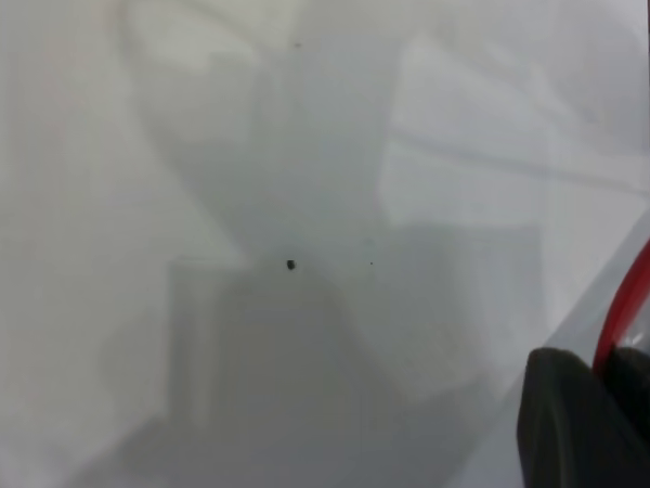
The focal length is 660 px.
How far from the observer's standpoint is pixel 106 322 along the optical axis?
0.241 metres

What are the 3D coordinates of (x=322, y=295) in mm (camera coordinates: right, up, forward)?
(-1, -23, 296)

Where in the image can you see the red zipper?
(628, 297)

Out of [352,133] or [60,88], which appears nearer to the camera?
[60,88]

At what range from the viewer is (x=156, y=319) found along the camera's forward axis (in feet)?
0.828

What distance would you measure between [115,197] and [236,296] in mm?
62

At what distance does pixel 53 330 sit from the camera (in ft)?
0.756

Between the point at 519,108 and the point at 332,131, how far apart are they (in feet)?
0.530

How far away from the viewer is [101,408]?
0.761ft

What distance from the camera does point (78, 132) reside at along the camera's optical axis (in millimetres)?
255

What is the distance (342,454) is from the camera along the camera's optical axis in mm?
283

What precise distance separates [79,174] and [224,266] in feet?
0.216

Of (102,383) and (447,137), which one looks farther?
(447,137)

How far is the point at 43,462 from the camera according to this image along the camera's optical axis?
0.217 meters

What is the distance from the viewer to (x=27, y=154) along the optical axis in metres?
0.242

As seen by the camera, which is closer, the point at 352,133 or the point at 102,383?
the point at 102,383

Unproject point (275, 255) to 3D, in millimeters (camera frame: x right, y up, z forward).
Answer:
(-21, -5, 288)

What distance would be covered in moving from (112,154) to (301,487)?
0.499 feet
